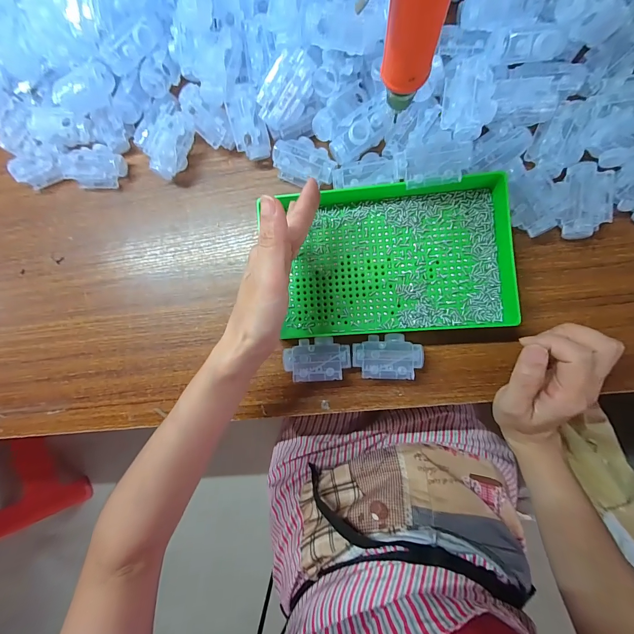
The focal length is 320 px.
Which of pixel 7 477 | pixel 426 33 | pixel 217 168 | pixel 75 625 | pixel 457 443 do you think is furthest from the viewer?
pixel 7 477

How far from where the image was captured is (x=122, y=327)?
1.273 ft

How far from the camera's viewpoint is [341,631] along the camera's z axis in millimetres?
306

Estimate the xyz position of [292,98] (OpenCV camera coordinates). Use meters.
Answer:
(-0.024, -0.217, 0.320)

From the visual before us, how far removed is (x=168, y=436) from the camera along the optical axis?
0.851ft

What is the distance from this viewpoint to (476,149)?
320 mm

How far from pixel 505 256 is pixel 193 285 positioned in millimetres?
336

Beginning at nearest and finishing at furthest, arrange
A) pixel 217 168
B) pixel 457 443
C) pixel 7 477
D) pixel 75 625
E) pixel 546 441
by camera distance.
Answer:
pixel 75 625, pixel 546 441, pixel 217 168, pixel 457 443, pixel 7 477

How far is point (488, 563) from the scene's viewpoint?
0.349m

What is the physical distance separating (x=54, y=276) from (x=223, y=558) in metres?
0.981

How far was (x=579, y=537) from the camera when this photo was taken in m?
0.285

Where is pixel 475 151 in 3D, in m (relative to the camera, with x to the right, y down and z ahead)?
(0.158, -0.165, 0.321)

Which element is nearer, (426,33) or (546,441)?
(426,33)

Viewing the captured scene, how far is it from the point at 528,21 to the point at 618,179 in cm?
17.2

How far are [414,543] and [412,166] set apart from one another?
38.9 centimetres

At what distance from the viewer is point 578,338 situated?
0.252 meters

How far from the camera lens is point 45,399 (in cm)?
39.2

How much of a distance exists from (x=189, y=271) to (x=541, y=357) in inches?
14.28

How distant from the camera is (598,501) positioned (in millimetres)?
408

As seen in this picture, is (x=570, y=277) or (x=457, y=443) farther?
(x=457, y=443)

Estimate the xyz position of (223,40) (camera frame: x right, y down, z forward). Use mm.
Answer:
(-93, -274, 318)

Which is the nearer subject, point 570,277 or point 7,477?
point 570,277

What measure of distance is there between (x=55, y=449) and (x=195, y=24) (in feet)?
3.928
